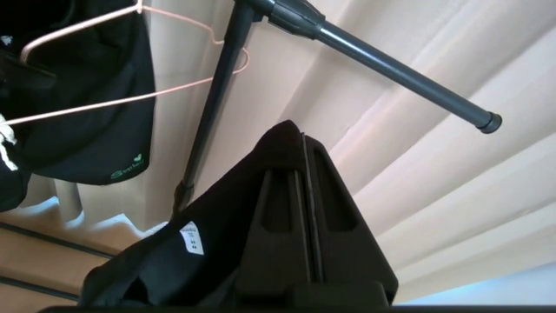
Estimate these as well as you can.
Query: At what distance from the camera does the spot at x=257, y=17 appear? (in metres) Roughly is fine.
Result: The camera is 0.27 metres from the spot at x=257, y=17.
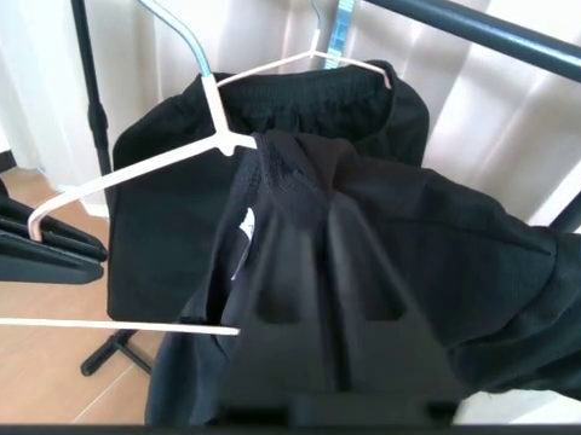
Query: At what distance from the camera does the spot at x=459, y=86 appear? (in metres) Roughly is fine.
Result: The camera is 0.53 metres from the spot at x=459, y=86.
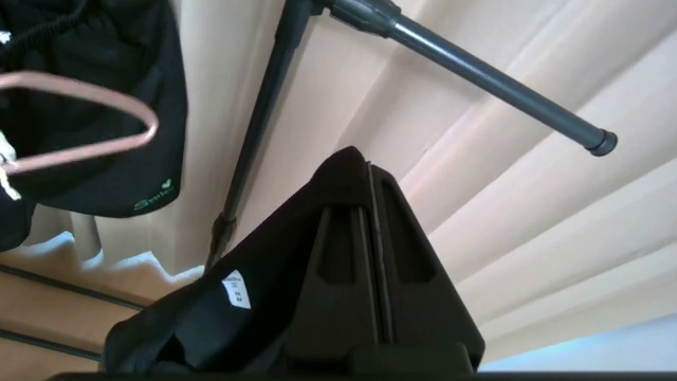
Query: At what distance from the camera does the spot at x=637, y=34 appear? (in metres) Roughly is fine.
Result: The camera is 0.39 metres from the spot at x=637, y=34.
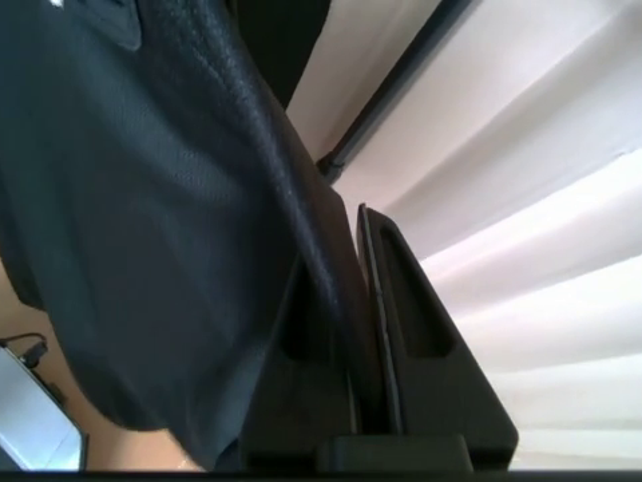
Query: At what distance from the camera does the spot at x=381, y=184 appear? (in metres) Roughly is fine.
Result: The camera is 0.82 metres from the spot at x=381, y=184.
